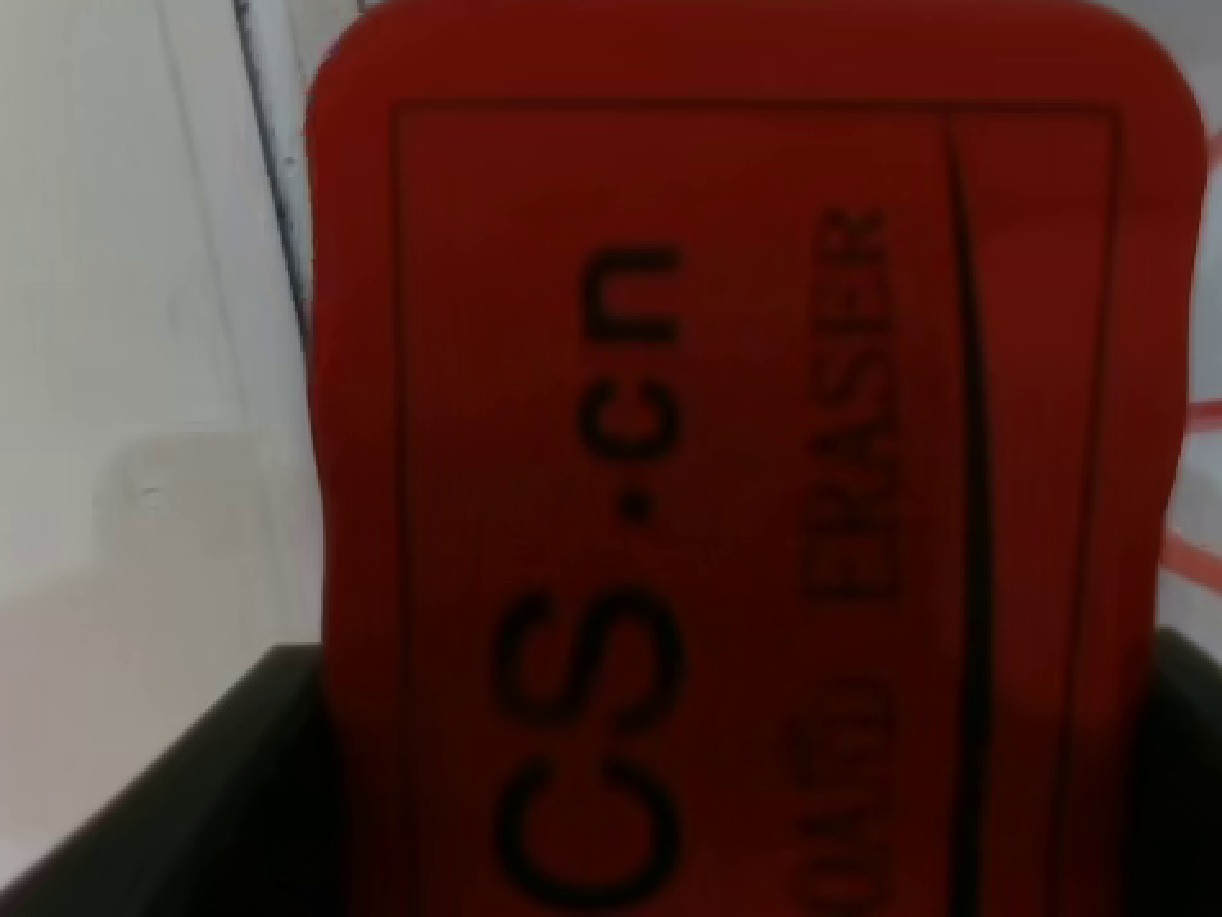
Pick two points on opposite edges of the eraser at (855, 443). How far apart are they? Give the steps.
Physical size ~ 5.1 cm
Endpoints: (314, 443), (1179, 443)
Apparent size = 1179 - 314 = 865 px
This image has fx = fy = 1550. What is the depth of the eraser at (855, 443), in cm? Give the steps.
Depth = focal length * physical size / apparent size = 1550 * 5.1 / 865 = 9.1 cm
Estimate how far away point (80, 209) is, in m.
0.129
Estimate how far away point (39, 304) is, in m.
0.130
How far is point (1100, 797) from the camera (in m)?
0.096
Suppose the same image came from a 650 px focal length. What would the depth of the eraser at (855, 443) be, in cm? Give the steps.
Depth = focal length * physical size / apparent size = 650 * 5.1 / 865 = 3.8 cm
